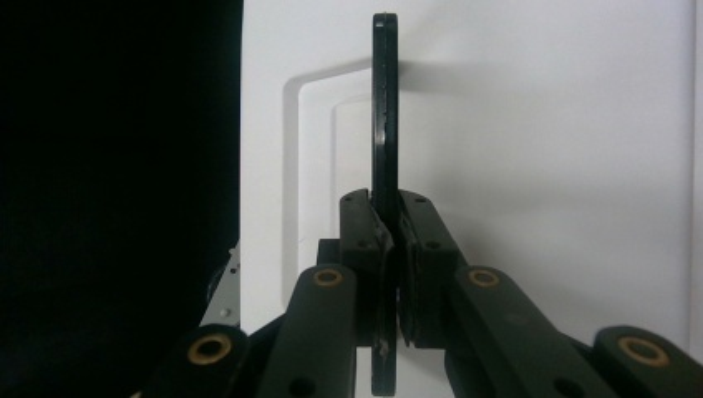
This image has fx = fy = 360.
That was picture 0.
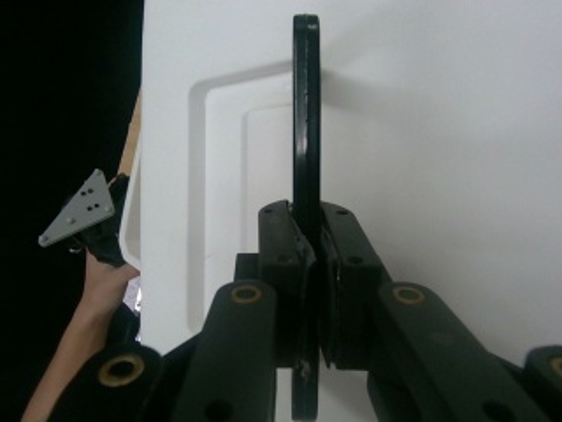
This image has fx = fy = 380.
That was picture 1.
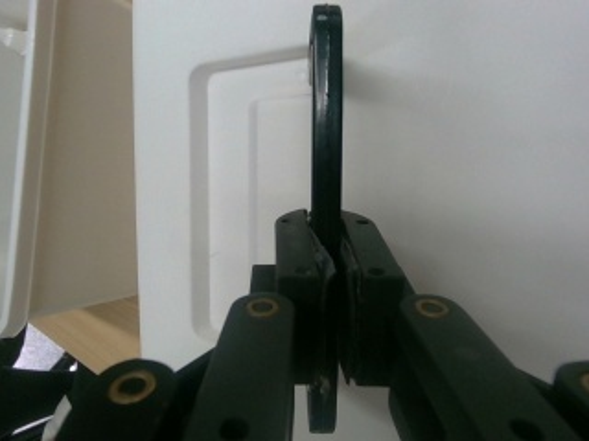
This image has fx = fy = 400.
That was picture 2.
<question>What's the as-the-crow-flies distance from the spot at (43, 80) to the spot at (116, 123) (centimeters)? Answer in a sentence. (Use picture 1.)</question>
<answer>The Euclidean distance from the spot at (43, 80) to the spot at (116, 123) measures 22cm.</answer>
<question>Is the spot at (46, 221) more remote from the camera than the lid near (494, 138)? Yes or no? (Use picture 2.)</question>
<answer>yes</answer>
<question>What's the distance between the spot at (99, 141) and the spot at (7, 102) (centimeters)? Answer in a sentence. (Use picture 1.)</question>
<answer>The distance of the spot at (99, 141) from the spot at (7, 102) is about 24cm.</answer>
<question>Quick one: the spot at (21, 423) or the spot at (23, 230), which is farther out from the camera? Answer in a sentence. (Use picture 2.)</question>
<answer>Between the spot at (23, 230) and the spot at (21, 423), the greater distance from the camera belongs to the spot at (21, 423).</answer>
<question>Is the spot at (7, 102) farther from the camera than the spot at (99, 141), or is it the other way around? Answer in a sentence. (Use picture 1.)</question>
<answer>Checking the spot at (7, 102) against the spot at (99, 141), the farther from the camera turns out to be the spot at (99, 141).</answer>
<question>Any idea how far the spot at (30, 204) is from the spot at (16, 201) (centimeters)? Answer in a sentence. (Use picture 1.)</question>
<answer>Between the spot at (30, 204) and the spot at (16, 201), the distance is 3cm.</answer>
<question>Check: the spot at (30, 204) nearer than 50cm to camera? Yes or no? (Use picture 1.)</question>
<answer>no</answer>
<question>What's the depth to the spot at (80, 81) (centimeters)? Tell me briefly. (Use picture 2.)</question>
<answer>The camera is separated from the spot at (80, 81) by 24cm.</answer>
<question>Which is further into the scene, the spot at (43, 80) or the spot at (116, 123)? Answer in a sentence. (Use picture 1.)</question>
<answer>Between the spot at (43, 80) and the spot at (116, 123), the one lying at greater depth is the spot at (116, 123).</answer>
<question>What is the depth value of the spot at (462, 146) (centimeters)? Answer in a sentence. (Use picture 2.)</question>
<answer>As far as I can tell, the spot at (462, 146) is 16cm from the camera.</answer>
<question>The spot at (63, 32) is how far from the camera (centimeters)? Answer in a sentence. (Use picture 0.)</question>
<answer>The distance from the camera to the spot at (63, 32) is 81cm.</answer>
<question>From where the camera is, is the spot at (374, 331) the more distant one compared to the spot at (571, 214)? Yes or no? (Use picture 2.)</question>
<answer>no</answer>
